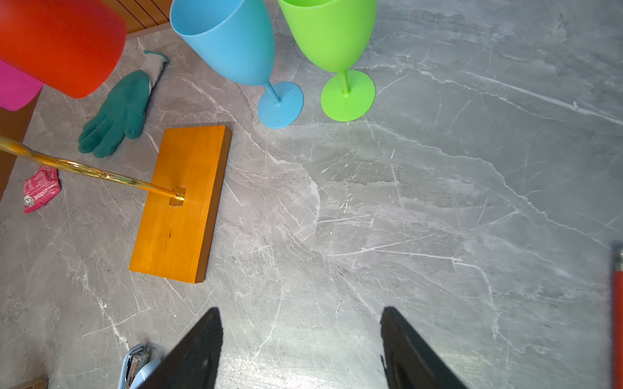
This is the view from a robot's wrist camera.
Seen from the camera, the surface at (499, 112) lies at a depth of 27cm.
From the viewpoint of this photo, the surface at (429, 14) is 32cm away.
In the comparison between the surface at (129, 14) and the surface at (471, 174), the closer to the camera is the surface at (471, 174).
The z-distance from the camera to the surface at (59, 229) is 42cm.
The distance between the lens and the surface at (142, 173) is 40cm.
